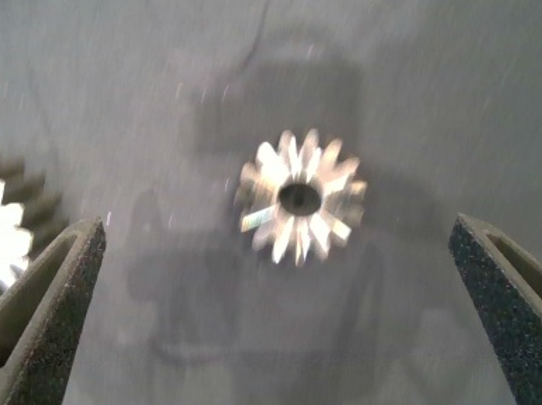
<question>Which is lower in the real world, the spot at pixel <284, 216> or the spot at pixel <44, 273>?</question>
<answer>the spot at pixel <284, 216></answer>
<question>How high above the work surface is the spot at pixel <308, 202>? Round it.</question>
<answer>2 centimeters</answer>
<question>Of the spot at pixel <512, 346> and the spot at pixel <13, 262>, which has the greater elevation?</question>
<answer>the spot at pixel <512, 346></answer>
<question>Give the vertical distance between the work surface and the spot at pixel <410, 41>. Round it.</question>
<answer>0 centimeters</answer>
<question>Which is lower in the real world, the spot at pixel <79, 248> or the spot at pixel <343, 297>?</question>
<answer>the spot at pixel <343, 297></answer>
